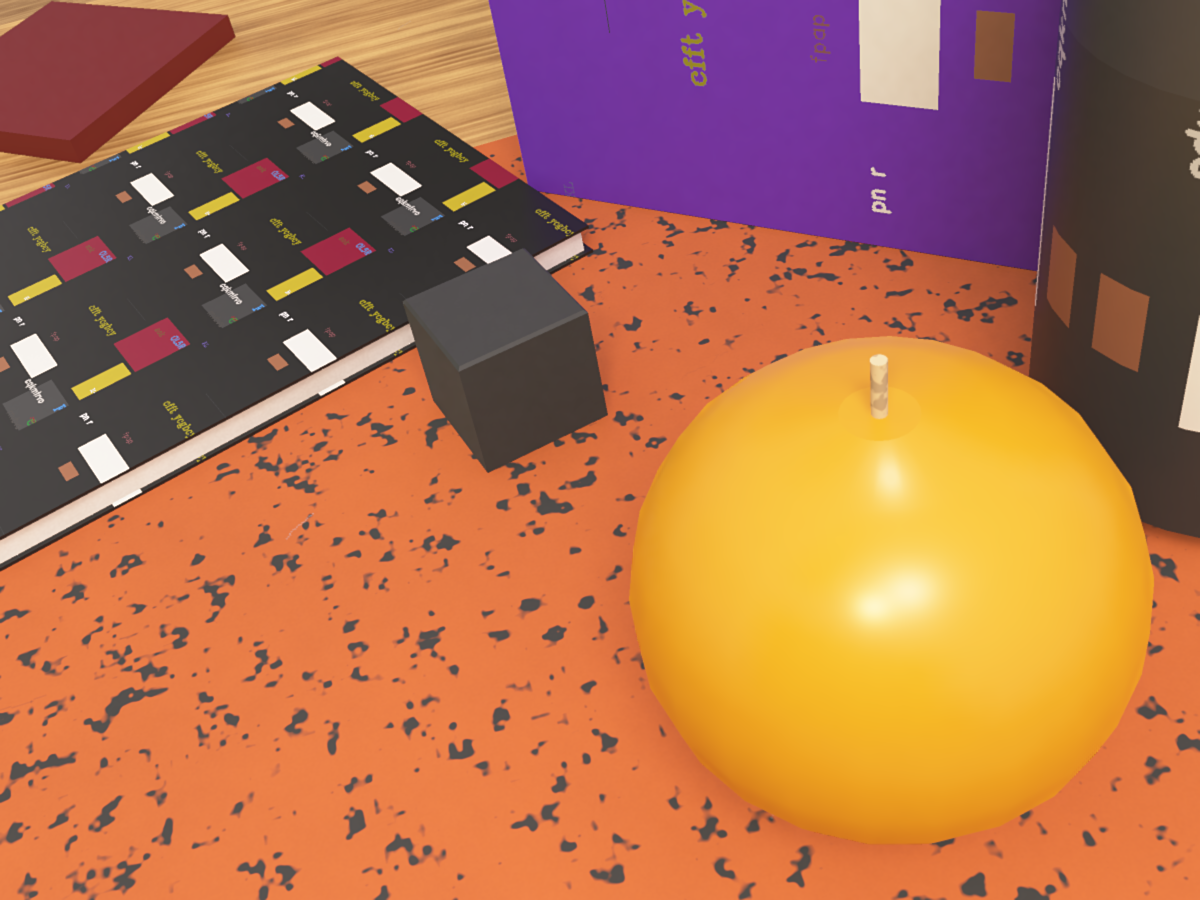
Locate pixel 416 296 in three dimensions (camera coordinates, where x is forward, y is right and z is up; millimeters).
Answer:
(318, -43, 36)

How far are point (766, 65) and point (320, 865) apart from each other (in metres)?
0.215

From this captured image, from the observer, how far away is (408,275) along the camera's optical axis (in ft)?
1.205

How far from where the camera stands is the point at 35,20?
1.760 feet

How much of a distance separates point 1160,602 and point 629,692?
10.4 cm

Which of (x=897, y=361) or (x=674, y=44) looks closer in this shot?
(x=897, y=361)

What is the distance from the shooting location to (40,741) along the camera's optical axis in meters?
0.280

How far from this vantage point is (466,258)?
369 millimetres

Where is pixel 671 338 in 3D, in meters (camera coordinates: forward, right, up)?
(0.345, 0.018, 0.028)

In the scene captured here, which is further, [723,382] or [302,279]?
[302,279]

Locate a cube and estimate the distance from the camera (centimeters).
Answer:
(507, 358), 30.1 centimeters

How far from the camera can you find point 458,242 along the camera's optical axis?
0.375 m

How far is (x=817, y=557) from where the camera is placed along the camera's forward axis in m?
0.190

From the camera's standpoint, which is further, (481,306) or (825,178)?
(825,178)

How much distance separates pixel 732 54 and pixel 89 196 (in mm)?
212

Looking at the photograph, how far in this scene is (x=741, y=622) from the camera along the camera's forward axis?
19.5 centimetres

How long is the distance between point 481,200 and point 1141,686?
0.225 m

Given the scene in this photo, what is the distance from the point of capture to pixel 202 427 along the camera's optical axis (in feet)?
1.091
